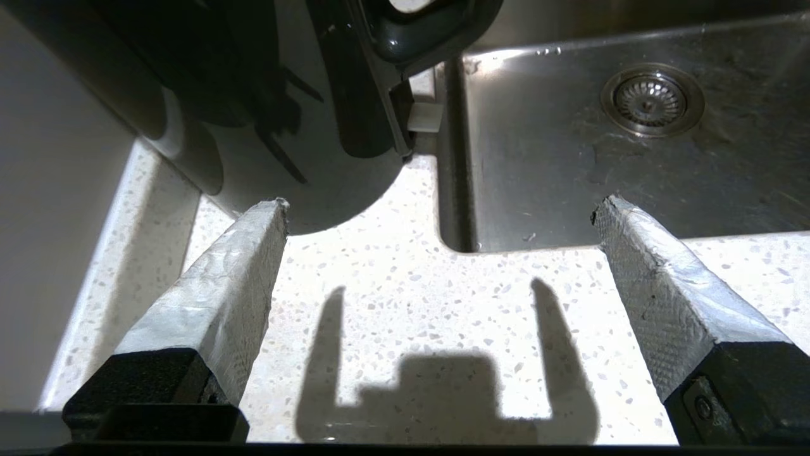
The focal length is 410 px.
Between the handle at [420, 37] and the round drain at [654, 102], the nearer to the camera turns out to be the handle.
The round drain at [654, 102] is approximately 121 mm in width.
